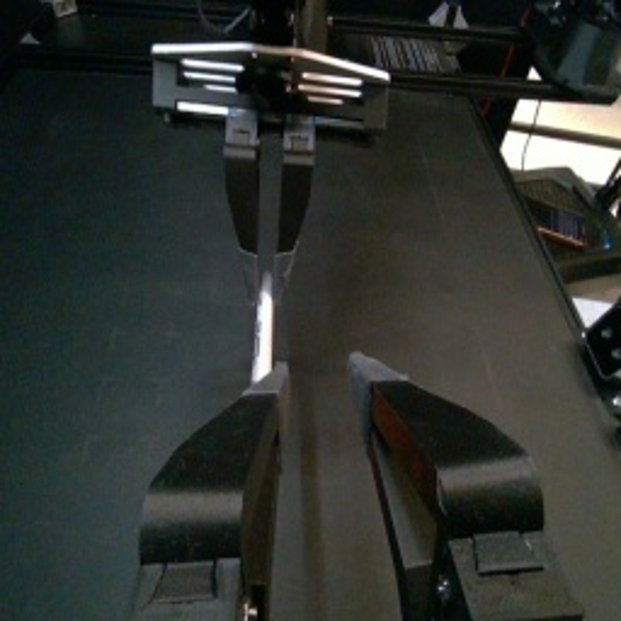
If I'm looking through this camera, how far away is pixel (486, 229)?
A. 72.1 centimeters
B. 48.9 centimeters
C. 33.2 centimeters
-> B
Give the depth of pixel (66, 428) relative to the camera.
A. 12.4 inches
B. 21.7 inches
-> A
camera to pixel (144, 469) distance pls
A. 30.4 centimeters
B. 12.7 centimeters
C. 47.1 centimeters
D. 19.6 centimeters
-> A
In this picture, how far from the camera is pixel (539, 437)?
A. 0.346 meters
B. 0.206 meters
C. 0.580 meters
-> A
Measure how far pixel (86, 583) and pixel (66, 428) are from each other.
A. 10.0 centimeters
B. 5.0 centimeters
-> A
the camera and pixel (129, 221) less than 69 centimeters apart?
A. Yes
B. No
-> A
